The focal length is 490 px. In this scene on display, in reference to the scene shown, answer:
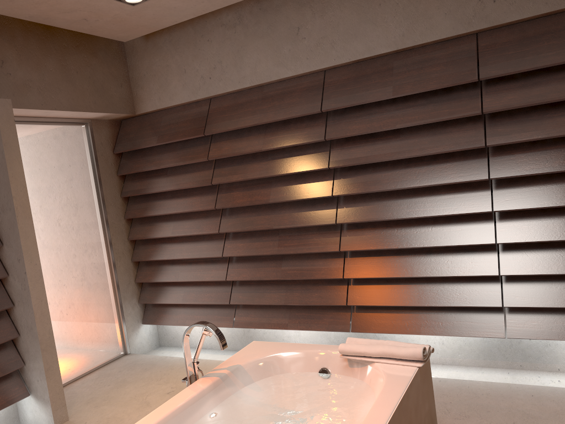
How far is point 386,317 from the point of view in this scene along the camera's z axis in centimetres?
328

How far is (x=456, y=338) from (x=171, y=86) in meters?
2.81

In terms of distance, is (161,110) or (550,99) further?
(161,110)

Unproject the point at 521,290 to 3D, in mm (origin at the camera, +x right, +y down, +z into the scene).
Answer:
(1395, 460, 2860)

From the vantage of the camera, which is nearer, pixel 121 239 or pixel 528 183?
pixel 528 183

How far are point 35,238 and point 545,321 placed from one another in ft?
10.0

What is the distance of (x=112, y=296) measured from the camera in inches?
162

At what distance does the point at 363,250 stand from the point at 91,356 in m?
2.31

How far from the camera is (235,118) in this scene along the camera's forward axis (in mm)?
3621

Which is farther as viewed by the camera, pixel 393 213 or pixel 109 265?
pixel 109 265

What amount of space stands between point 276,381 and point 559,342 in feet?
5.98

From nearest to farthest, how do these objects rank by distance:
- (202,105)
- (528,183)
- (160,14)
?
1. (528,183)
2. (160,14)
3. (202,105)

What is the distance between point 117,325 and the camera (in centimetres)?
413

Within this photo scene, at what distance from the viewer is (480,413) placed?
2.49 m

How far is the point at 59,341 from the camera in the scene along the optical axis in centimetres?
365

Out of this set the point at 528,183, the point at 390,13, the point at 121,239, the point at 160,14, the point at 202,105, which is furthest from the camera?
the point at 121,239

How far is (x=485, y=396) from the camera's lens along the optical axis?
2.64 meters

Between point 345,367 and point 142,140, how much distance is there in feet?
8.86

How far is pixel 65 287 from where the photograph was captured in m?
3.73

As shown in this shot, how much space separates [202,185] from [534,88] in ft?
7.66

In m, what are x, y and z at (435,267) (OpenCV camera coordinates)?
(0.96, 0.35, 3.06)

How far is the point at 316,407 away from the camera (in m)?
1.92

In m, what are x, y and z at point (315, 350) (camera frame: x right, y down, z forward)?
(0.16, 0.65, 2.29)
